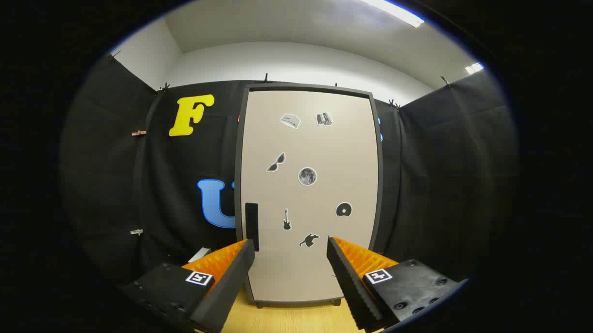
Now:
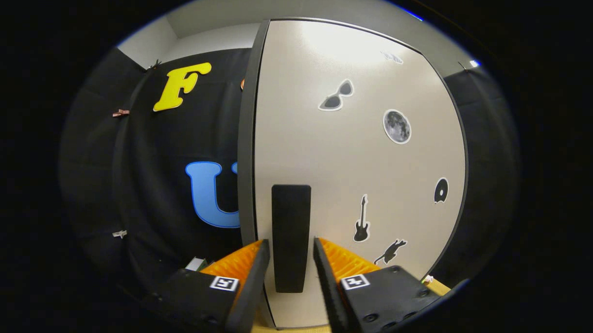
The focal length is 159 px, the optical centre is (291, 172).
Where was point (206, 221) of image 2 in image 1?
[212, 222]
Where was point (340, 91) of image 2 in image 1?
[276, 162]
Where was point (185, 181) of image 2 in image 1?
[197, 193]
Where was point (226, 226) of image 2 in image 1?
[227, 227]
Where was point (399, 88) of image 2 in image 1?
[313, 153]
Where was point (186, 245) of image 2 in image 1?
[194, 241]
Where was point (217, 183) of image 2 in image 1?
[221, 195]
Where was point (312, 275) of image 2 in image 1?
[264, 244]
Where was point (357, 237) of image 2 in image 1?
[284, 227]
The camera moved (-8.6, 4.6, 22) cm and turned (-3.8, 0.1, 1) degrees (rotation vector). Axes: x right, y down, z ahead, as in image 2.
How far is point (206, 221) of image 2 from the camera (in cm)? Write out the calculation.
Match in image 1: (212, 222)
Lens distortion: too large to triangulate
Estimated depth ≈ 56.5 cm
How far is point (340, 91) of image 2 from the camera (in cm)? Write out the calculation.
Match in image 1: (276, 162)
Lens distortion: too large to triangulate
Estimated depth ≈ 13.8 cm
